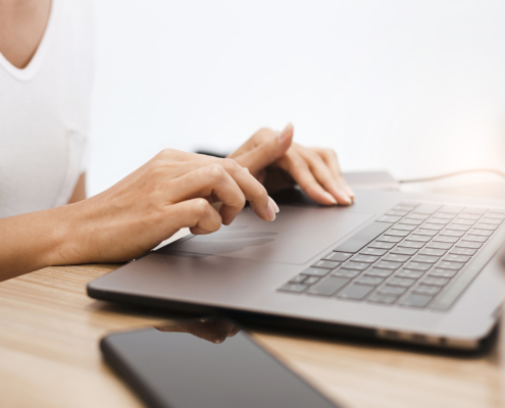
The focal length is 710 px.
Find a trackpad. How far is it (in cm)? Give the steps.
Position in the image: (278, 235)
Opposite edges: (157, 251), (373, 214)
Size in pixels = √((373 - 157)² + (251 - 214)²) = 219 px
True size ≈ 19.1 cm
Depth = focal length · true size / size in pixels = 710 · 19.1 / 219 = 61.9 cm
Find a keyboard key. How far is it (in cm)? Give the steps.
Position in the image: (362, 237)
Opposite edges: (337, 251), (388, 222)
Size in pixels = √((388 - 337)² + (251 - 222)²) = 59 px
True size ≈ 4.9 cm
Depth = focal length · true size / size in pixels = 710 · 4.9 / 59 = 59.0 cm
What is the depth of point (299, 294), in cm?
48.6
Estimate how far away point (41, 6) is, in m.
0.908
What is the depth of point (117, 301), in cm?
50.7
